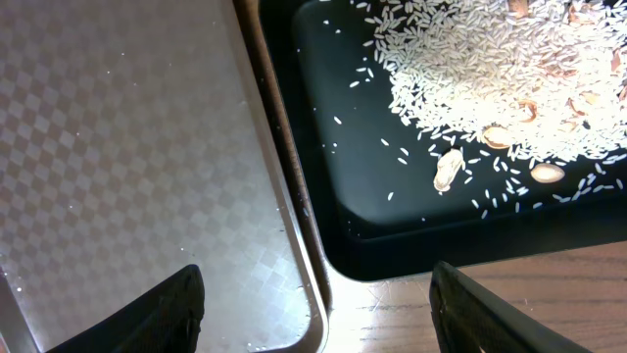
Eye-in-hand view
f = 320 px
Question: Is the black tray at [386, 236] on the gripper's line, within 50 millimetres? (Y/N)
Answer: N

Question: would 70 millimetres of forward travel leave the gripper short of the black tray at [386, 236]
(Y/N)
Answer: Y

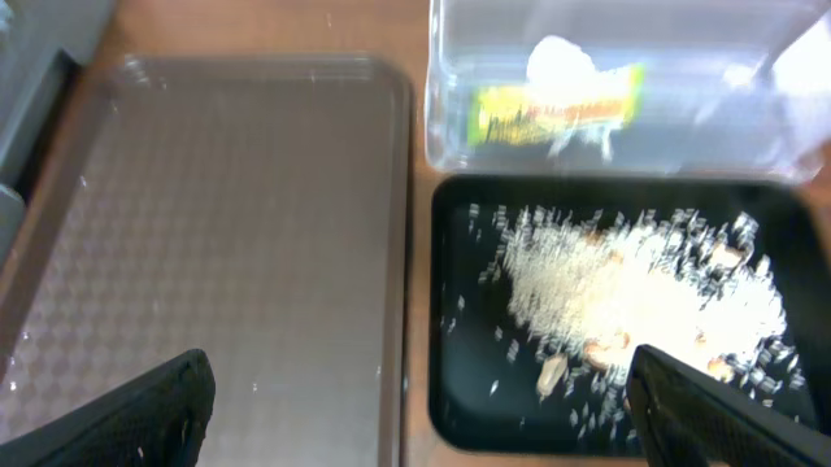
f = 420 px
Question: would 60 millimetres of forward travel leave the gripper short of the black tray at [500, 420]
(Y/N)
Answer: Y

